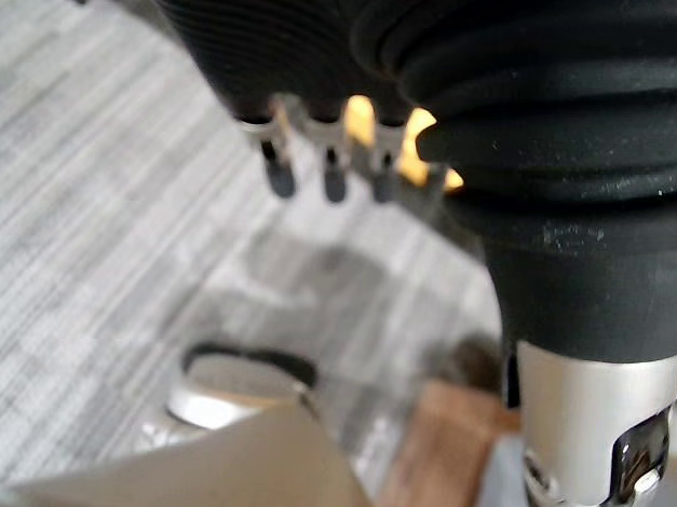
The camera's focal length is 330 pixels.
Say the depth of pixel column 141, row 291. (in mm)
About 471 mm

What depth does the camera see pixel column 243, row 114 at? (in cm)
About 12.4 cm

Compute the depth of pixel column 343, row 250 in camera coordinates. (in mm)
About 562 mm

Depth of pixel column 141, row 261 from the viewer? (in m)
About 0.481 m

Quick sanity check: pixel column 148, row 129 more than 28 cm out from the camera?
Yes

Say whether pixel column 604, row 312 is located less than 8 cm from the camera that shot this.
Yes

